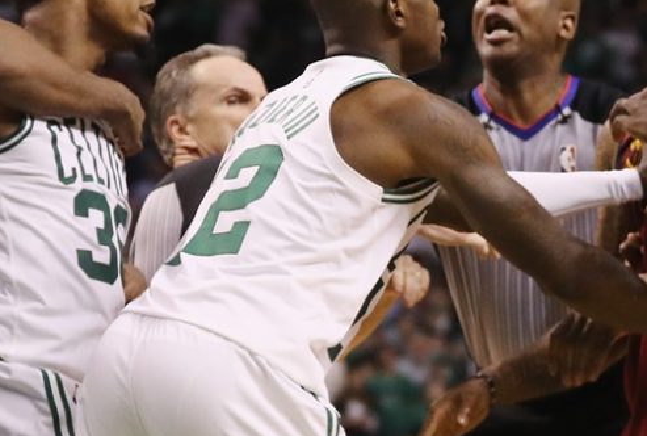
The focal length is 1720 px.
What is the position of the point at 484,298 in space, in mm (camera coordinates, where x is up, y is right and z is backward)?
(-248, 495, -5260)

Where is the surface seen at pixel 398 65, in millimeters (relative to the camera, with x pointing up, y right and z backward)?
(373, 183, -4188)

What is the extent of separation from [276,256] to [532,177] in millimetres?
823

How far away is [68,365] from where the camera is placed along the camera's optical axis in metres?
4.30

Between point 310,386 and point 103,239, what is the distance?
92 cm

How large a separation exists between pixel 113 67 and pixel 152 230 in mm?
10806

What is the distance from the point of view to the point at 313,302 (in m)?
3.81

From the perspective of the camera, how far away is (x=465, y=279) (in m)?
5.30

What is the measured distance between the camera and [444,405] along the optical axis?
14.8 feet

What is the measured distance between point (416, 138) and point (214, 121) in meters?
1.75

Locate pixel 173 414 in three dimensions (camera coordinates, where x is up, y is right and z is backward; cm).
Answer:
(-42, -32, -366)

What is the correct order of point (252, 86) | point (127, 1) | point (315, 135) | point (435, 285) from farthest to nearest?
point (435, 285)
point (252, 86)
point (127, 1)
point (315, 135)

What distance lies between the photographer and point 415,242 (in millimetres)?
12223

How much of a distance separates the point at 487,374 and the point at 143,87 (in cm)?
1122

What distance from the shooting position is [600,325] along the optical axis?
4495 mm

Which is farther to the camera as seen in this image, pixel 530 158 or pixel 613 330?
pixel 530 158

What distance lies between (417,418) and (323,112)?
741cm

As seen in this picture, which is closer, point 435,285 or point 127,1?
point 127,1

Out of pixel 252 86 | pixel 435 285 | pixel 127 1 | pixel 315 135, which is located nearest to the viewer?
pixel 315 135

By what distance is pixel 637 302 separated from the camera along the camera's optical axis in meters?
3.94

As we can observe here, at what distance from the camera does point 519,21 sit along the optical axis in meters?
5.41

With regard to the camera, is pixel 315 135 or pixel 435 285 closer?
pixel 315 135

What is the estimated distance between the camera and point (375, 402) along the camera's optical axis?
439 inches
